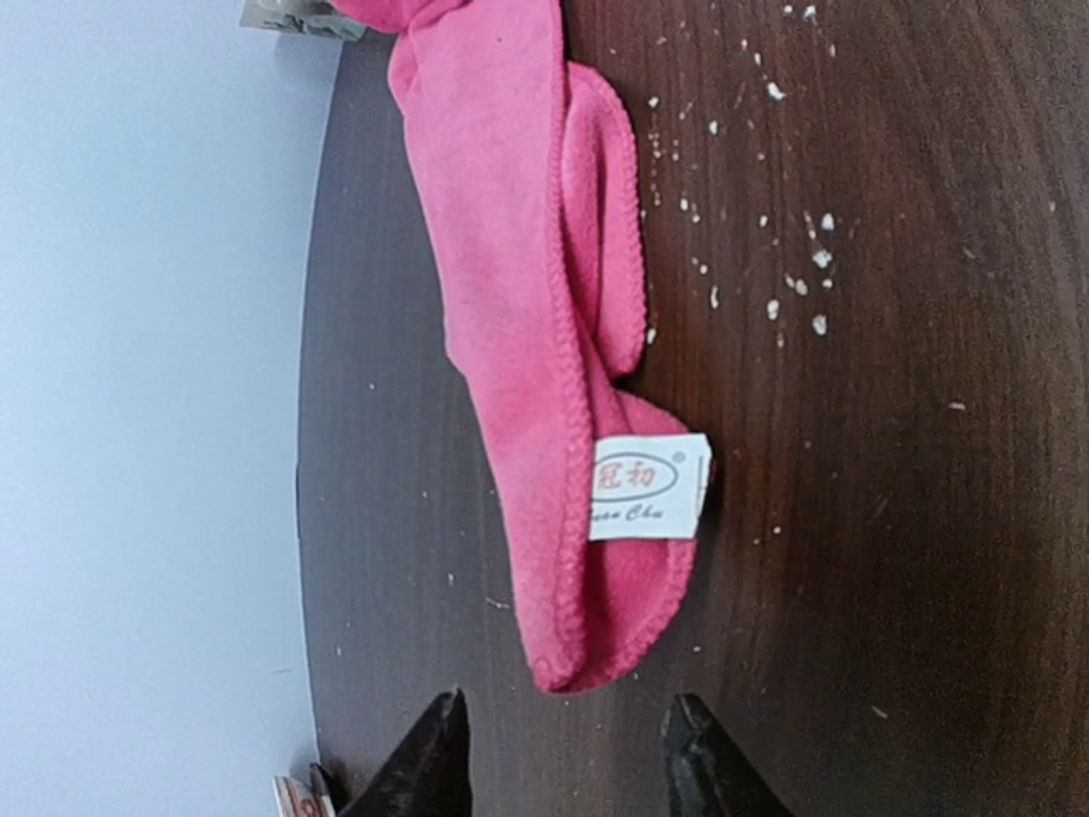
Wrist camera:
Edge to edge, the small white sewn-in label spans twenty-five millimetres.
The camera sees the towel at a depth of one hundred eighty-seven millimetres.
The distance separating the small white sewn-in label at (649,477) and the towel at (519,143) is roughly one hundred thirty-two millimetres.
